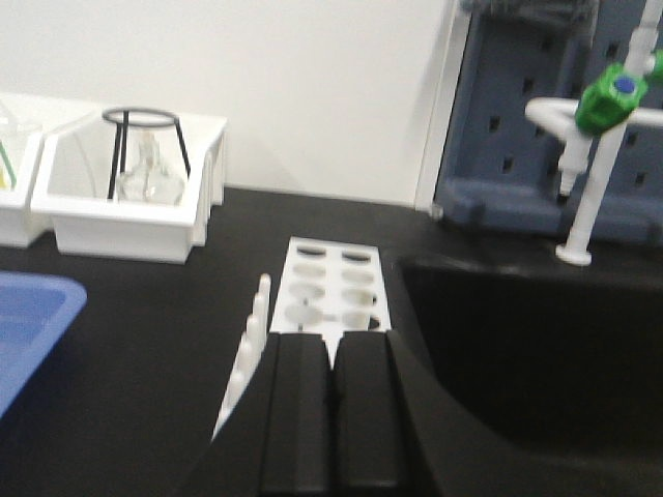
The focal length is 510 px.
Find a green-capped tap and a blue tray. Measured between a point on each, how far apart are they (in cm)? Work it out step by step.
Green-capped tap: at (615, 93), depth ≈ 40.9 cm
Blue tray: at (39, 305), depth ≈ 41.2 cm
Offset across the image ≈ 48.4 cm
Depth offset = 41.2 − 40.9 = 0.3 cm
Total distance = √(offset across the image² + depth offset²) = √(48.4² + 0.3²) = 48.4 cm
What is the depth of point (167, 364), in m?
0.39
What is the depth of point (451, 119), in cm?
74.1
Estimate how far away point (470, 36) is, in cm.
69.3
